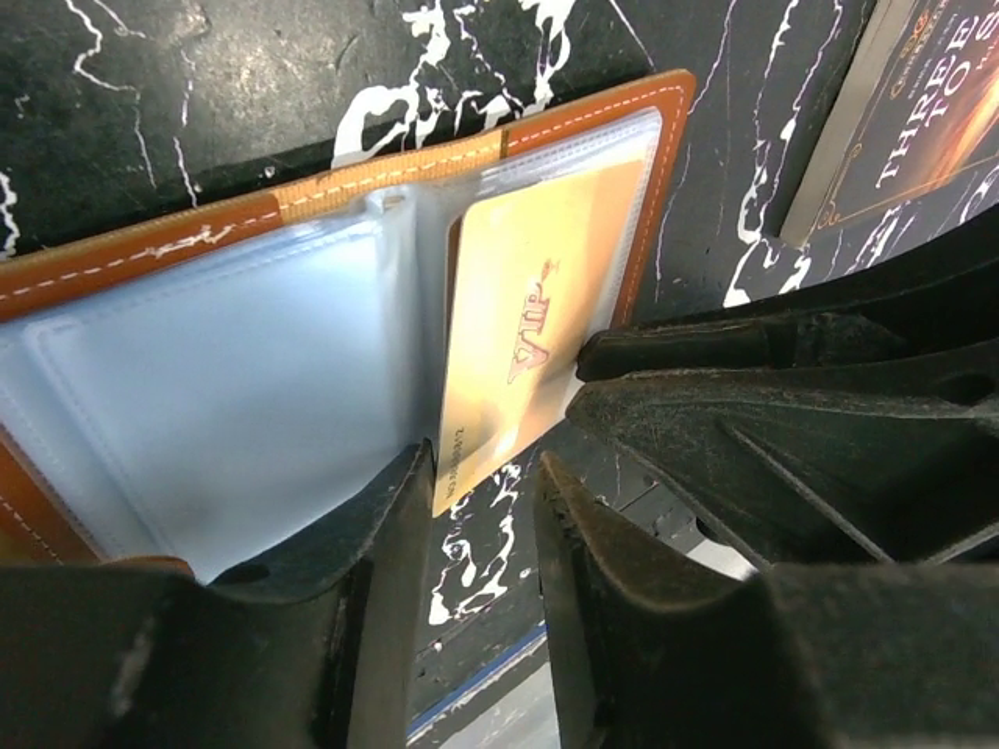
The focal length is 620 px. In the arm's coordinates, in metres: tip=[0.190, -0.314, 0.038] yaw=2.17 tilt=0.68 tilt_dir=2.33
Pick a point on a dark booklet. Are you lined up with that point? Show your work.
Dark booklet: pixel (910, 125)
Going straight down, the gripper lands at: (467, 443)
Error right in the picture ~ 0.209 m
Error up in the picture ~ 0.028 m
Picture right, in the arm's axes = (cos(yaw), sin(yaw)) = (cos(2.17), sin(2.17)) = (-0.564, 0.826)
Picture up, in the arm's axes = (-sin(yaw), cos(yaw)) = (-0.826, -0.564)
Move = error right * picture right + error up * picture up = 0.209 * (-0.564, 0.826) + 0.028 * (-0.826, -0.564) = (-0.141, 0.157) m
New position = tip + move = (0.190, -0.314) + (-0.141, 0.157) = (0.049, -0.157) m
Length of the move = sqrt((-0.141)**2 + 0.157**2) = 0.211 m
Lined up (within 0.02 m)? 0.211 >= 0.02, so no
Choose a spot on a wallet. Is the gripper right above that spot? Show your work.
Wallet: pixel (220, 365)
Going straight down, the gripper lands at: (467, 443)
Error right in the picture ~ -0.045 m
Error up in the picture ~ 0.048 m
Picture right, in the arm's axes = (cos(yaw), sin(yaw)) = (cos(2.17), sin(2.17)) = (-0.564, 0.826)
Picture up, in the arm's axes = (-sin(yaw), cos(yaw)) = (-0.826, -0.564)
Move = error right * picture right + error up * picture up = -0.045 * (-0.564, 0.826) + 0.048 * (-0.826, -0.564) = (-0.014, -0.064) m
New position = tip + move = (0.190, -0.314) + (-0.014, -0.064) = (0.176, -0.378) m
Length of the move = sqrt((-0.014)**2 + (-0.064)**2) = 0.066 m
Lined up (within 0.02 m)? 0.066 >= 0.02, so no
